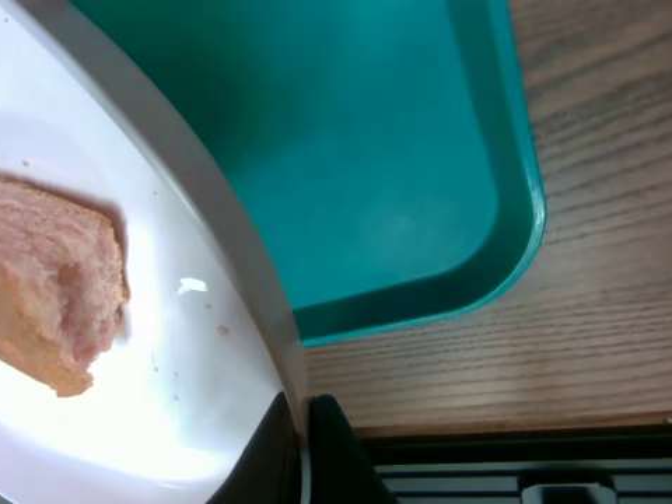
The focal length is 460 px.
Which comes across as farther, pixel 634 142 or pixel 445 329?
pixel 445 329

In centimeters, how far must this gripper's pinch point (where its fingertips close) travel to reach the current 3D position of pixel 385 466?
20.9

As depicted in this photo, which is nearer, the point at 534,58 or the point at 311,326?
the point at 534,58

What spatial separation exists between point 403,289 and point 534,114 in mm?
91

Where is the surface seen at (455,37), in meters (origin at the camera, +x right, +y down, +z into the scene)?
(0.041, -0.074, 0.160)

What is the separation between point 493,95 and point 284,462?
5.55 inches

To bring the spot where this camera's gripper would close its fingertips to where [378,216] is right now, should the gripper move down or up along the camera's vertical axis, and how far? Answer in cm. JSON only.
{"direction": "up", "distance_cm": 4.9}

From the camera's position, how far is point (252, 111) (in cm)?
18.3

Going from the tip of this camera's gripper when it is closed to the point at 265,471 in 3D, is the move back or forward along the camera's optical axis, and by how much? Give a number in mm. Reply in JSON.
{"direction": "back", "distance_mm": 33}

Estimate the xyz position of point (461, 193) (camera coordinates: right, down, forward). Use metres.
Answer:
(0.051, -0.024, 0.190)

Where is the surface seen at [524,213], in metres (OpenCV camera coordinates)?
(0.071, -0.015, 0.177)

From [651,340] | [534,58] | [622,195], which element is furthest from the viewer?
[651,340]

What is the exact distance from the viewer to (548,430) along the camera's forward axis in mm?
259

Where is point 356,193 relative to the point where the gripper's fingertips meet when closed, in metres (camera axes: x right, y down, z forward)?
(0.016, -0.059, 0.101)

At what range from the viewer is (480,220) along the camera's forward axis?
0.20m

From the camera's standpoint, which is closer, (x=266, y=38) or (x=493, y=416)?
(x=266, y=38)

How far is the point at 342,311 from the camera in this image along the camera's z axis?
224 mm

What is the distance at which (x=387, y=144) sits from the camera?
183 millimetres

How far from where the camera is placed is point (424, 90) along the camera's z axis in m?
0.17

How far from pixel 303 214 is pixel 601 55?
0.12 metres

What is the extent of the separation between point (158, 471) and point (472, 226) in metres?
0.15

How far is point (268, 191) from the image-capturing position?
20.1 cm

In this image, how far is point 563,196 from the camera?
0.19 m

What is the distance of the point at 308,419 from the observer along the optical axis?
0.274 feet

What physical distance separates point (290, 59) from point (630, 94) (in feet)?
0.40

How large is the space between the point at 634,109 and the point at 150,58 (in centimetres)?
18.2

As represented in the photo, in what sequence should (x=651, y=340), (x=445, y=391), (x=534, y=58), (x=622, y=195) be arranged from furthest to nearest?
1. (x=445, y=391)
2. (x=651, y=340)
3. (x=622, y=195)
4. (x=534, y=58)
